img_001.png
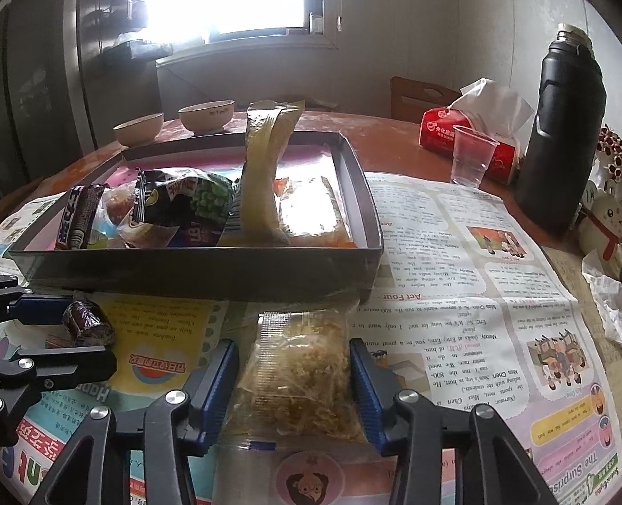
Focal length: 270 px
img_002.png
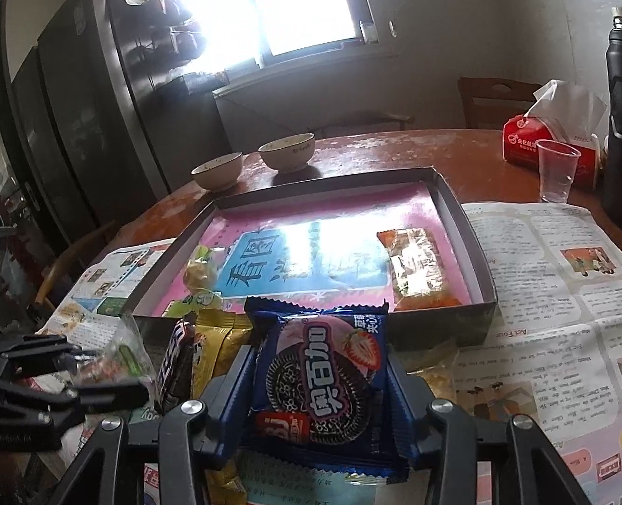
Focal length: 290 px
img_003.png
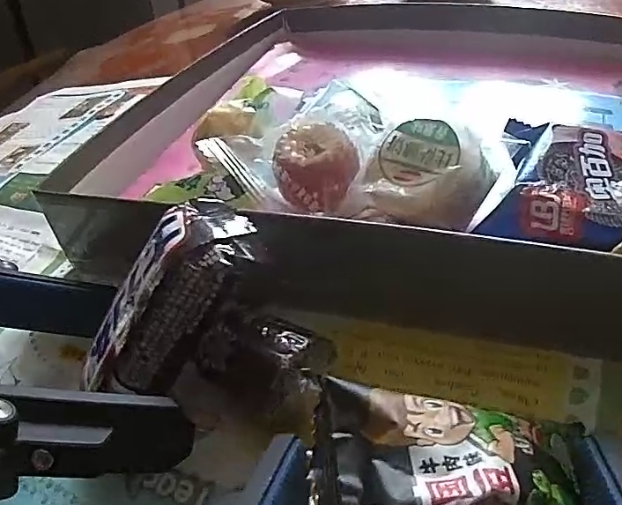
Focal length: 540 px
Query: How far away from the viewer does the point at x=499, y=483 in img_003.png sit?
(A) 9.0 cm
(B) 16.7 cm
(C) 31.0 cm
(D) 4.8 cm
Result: A
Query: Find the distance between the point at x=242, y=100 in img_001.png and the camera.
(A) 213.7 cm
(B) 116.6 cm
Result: B
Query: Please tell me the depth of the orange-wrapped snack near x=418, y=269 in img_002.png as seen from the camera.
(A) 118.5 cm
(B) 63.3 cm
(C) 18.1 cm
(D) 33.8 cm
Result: C
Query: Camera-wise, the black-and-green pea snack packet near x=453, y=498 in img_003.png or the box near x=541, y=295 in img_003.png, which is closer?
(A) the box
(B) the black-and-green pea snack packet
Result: B
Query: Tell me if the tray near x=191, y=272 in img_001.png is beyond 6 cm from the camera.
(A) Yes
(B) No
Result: A
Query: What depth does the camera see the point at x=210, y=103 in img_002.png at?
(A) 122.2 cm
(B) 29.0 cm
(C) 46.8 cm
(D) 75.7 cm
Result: A
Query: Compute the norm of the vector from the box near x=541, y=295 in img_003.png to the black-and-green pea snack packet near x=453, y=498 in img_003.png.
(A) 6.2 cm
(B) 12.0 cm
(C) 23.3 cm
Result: A
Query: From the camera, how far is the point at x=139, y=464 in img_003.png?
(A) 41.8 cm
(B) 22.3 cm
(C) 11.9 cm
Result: C
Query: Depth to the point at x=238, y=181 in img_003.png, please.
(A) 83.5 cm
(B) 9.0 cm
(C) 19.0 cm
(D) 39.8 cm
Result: C
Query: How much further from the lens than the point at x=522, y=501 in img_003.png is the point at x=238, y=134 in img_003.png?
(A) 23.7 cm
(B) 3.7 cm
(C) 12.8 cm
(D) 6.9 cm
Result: C
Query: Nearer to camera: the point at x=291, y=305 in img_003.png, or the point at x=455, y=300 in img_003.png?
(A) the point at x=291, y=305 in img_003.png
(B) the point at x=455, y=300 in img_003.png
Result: B
